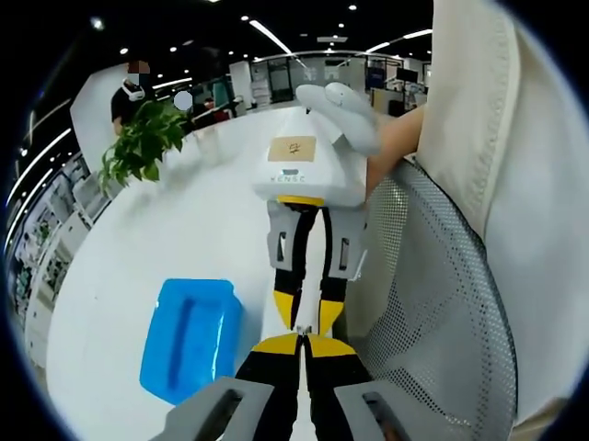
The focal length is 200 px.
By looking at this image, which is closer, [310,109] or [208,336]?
[310,109]

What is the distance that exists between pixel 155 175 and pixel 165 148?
9.8cm

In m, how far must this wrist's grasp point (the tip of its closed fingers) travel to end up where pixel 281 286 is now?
0.066

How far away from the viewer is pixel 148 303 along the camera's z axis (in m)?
0.258

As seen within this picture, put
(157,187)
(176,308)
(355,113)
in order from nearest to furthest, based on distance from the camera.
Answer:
(355,113) < (176,308) < (157,187)

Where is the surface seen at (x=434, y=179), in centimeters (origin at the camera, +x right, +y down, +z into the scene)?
(13.1, -6.1, 16.0)

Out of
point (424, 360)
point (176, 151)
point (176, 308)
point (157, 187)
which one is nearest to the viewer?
point (424, 360)

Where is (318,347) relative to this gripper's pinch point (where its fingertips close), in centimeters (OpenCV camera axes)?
(0.3, -0.4, -2.9)

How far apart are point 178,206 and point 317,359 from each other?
554mm

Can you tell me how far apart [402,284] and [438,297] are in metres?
0.061

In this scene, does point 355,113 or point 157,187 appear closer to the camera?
point 355,113

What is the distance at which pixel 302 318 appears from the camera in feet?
0.770

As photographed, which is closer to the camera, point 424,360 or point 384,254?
point 424,360

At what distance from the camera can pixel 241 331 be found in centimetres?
22.7

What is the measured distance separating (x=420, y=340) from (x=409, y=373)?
0.037 m

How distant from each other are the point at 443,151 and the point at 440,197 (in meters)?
0.047

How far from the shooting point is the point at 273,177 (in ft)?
0.304

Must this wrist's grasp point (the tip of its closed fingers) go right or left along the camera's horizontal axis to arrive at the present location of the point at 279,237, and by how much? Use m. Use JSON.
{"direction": "left", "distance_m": 0.027}

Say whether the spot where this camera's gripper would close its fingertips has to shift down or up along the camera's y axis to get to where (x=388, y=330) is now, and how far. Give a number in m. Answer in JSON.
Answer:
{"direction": "down", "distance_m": 0.052}

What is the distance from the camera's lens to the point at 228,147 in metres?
0.740

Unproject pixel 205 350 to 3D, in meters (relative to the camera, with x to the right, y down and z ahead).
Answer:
(-0.134, 0.149, 0.204)

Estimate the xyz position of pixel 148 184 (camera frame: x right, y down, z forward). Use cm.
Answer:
(-73.1, -25.8, 65.6)

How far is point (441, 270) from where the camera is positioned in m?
0.150

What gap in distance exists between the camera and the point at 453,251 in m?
0.134

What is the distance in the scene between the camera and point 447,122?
0.397ft

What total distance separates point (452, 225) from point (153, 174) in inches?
28.93

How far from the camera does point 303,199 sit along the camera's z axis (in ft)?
0.325
